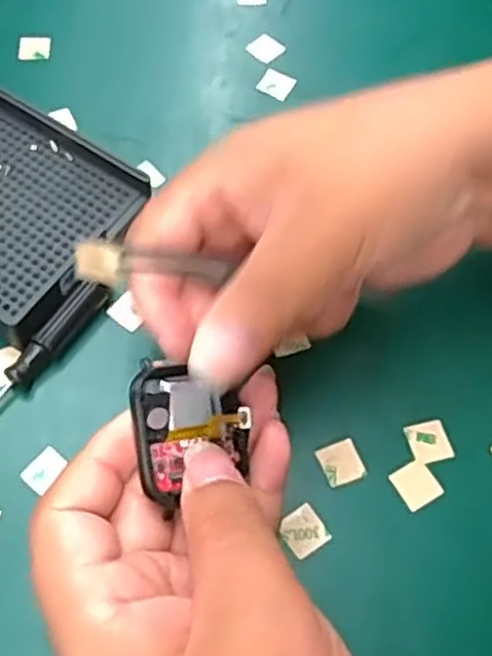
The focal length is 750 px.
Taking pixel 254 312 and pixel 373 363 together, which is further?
pixel 373 363

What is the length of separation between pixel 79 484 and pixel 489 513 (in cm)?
15.7

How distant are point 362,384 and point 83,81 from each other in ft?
0.673

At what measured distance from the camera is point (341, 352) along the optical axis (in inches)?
12.38

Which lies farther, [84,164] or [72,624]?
[84,164]

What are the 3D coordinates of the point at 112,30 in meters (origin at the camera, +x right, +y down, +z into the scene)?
(-0.071, -0.159, 0.392)

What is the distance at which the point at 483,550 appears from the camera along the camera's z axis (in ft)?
0.932

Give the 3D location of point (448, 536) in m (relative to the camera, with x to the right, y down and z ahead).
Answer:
(0.073, 0.076, 0.286)

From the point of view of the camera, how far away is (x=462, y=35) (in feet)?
1.334

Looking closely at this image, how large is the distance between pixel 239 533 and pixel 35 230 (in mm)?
171

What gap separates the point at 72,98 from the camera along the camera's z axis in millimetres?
367

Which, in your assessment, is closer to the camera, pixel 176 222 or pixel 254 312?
pixel 254 312

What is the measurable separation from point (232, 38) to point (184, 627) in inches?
11.96

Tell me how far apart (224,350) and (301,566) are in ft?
0.326

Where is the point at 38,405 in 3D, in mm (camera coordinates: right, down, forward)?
(-82, 31, 294)

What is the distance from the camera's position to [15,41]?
15.04 inches

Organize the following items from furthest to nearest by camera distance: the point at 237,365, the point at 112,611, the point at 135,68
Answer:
1. the point at 135,68
2. the point at 237,365
3. the point at 112,611

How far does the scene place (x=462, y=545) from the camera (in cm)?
28.5

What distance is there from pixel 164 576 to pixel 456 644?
4.41 inches

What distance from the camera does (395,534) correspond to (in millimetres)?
284

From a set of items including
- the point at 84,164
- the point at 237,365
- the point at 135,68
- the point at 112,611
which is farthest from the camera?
the point at 135,68

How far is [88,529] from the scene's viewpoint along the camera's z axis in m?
0.214

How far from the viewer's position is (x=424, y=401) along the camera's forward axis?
309 mm
